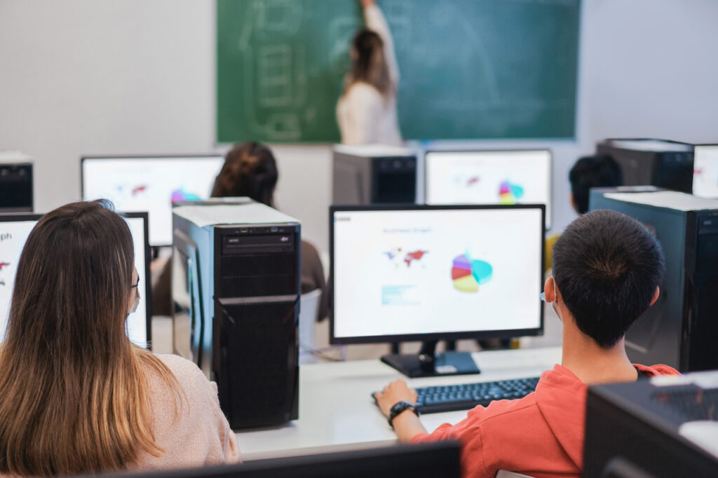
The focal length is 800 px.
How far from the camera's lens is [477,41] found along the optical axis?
4.87 meters

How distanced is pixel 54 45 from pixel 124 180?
1.25 metres

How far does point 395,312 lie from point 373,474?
5.13 ft

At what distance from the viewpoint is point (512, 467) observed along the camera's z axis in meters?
1.19

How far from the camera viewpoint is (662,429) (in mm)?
439

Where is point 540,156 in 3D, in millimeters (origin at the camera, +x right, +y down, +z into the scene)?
(820, -371, 3621)

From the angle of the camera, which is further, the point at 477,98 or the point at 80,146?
the point at 477,98

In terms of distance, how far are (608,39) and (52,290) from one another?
485 centimetres

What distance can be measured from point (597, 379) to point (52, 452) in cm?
80

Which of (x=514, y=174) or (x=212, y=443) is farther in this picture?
(x=514, y=174)

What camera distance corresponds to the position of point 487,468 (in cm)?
121

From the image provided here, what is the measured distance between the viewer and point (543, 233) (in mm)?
2059

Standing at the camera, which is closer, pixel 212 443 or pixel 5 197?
pixel 212 443

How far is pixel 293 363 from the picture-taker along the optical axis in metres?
1.71

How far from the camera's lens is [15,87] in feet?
13.1

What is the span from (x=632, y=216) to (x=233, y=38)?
2.88 meters

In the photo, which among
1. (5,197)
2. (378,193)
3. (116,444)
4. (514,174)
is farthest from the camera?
(514,174)

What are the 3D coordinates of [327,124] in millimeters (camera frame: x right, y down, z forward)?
(-183, -657, 4605)

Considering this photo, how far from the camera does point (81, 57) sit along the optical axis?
406cm

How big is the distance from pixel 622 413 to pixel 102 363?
0.79 metres

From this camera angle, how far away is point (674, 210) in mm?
1850

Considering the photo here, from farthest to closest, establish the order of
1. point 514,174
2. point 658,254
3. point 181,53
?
point 181,53 > point 514,174 > point 658,254

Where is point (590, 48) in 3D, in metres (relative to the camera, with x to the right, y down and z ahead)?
(1.50, -1.24, 5.20)
